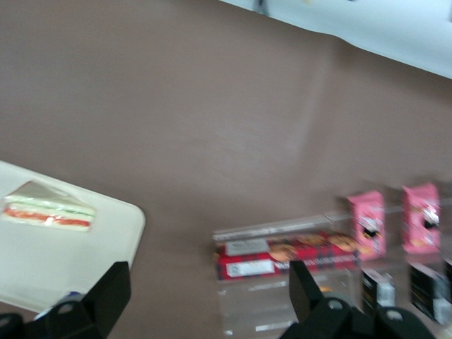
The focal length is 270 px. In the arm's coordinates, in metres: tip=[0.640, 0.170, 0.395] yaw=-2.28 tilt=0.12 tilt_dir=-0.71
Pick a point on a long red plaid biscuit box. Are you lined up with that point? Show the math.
Long red plaid biscuit box: pixel (258, 257)
Where the gripper would land: (225, 195)
Gap right in the picture ≈ 0.054 m
Gap up in the picture ≈ -0.092 m
Picture right, in the arm's axes = (cos(yaw), sin(yaw)) = (cos(-2.28), sin(-2.28)) = (-0.651, -0.759)
Picture up, in the arm's axes = (-sin(yaw), cos(yaw)) = (0.759, -0.651)
Move = gap right · picture right + gap up · picture up = 0.054 · (-0.651, -0.759) + (-0.092) · (0.759, -0.651) = (-0.105, 0.019) m
Goal = tip + move = (0.640, 0.170) + (-0.105, 0.019) = (0.535, 0.189) m
Distance to move = √((-0.105)² + 0.019²) = 0.107 m
Lined up (within 0.02 m)? 0.107 ≥ 0.02, so no
